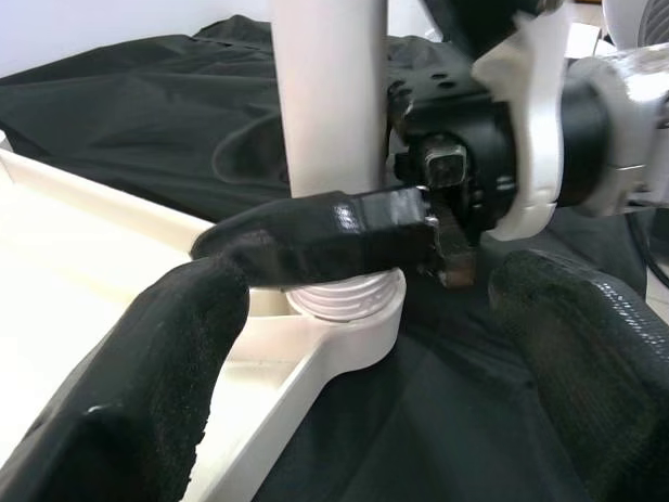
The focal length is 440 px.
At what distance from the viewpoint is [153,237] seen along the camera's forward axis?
0.247m

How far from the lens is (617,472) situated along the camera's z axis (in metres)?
0.063

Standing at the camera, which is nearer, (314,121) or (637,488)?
(637,488)

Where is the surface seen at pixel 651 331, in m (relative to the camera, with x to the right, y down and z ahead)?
(0.046, 0.012, 0.063)

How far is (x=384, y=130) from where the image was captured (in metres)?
0.157

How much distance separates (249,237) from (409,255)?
0.049 meters

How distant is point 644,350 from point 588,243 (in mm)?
216

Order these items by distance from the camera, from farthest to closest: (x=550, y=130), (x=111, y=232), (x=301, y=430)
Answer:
(x=111, y=232) → (x=301, y=430) → (x=550, y=130)

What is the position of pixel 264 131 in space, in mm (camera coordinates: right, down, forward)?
(-31, -52, 191)

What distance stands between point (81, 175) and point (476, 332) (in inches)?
11.10

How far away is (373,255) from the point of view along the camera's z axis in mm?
131

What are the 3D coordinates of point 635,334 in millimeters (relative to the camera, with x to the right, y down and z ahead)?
(44, 12, 63)

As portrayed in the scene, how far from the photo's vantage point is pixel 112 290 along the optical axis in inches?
8.72

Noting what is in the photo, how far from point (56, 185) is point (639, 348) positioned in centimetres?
29.6

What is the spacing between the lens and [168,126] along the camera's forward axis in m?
0.355

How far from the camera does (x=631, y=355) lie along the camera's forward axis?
0.204ft

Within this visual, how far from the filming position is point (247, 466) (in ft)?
0.487

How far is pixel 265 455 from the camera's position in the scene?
0.517ft

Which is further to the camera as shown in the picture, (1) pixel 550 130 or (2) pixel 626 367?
(1) pixel 550 130

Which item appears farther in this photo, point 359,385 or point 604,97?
point 359,385

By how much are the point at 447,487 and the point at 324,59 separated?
15.2 centimetres

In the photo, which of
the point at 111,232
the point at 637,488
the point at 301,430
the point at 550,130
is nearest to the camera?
the point at 637,488

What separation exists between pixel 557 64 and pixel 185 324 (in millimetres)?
118
